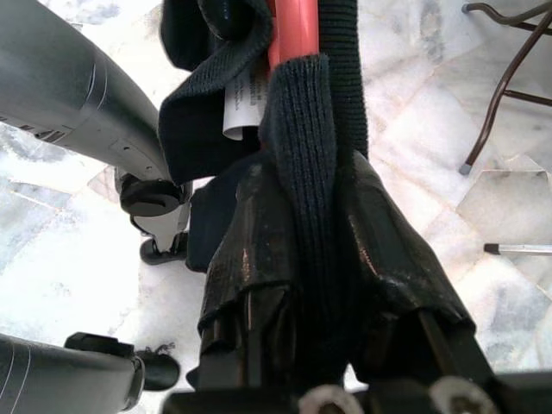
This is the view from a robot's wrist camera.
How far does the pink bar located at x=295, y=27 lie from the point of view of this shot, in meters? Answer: The pink bar located at x=295, y=27 appears at a camera distance of 0.077 m.
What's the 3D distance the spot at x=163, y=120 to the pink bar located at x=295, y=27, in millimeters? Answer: The Euclidean distance from the spot at x=163, y=120 to the pink bar located at x=295, y=27 measures 74 mm.
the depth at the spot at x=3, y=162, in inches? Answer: In this image, the depth of the spot at x=3, y=162 is roughly 31.4 in.
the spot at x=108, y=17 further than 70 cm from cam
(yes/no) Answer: yes
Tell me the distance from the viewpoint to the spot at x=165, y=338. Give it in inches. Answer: In this image, the depth of the spot at x=165, y=338 is roughly 27.9 in.
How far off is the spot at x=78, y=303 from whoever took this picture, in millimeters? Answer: The spot at x=78, y=303 lies at roughly 712 mm from the camera.
